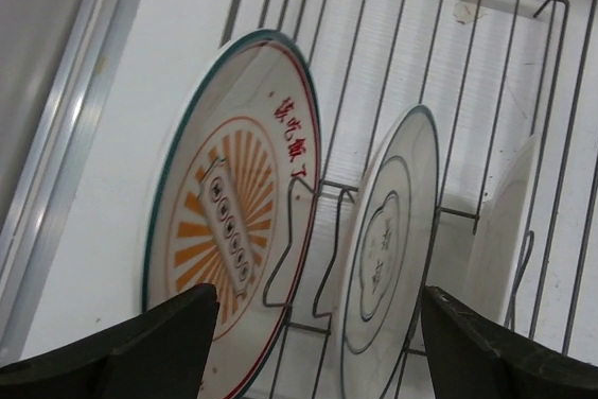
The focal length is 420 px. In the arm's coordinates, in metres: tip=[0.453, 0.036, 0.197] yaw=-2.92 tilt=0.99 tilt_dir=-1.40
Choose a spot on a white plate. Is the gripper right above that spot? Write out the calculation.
White plate: at (389, 236)
Spot straight below the gripper: (308, 293)
Error right in the picture ≈ 0.048 m
Error up in the picture ≈ 0.034 m
Picture right, in the arm's axes = (cos(yaw), sin(yaw)) = (cos(-2.92), sin(-2.92)) = (-0.976, -0.220)
Picture up, in the arm's axes = (-sin(yaw), cos(yaw)) = (0.220, -0.976)
Move = error right · picture right + error up · picture up = 0.048 · (-0.976, -0.220) + 0.034 · (0.220, -0.976) = (-0.039, -0.044) m
Target = tip + move = (0.453, 0.036) + (-0.039, -0.044) = (0.414, -0.008) m
Distance to move = √((-0.039)² + (-0.044)²) = 0.059 m
Lined up (within 0.02 m)? 0.059 ≥ 0.02, so no
